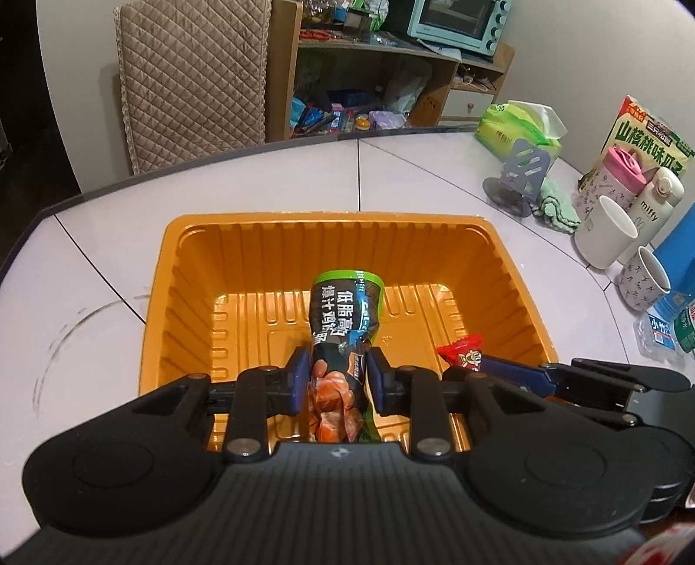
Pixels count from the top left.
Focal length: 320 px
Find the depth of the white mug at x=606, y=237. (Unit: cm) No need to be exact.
around 34 cm
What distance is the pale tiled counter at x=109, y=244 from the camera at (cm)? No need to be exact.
around 27 cm
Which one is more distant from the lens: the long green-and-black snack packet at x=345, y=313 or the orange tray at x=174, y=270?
the orange tray
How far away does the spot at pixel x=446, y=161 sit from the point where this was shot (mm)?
around 468 mm
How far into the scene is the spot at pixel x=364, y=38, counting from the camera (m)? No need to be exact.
around 0.76 m
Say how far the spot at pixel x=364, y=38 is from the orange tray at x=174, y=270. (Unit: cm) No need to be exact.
around 90 cm
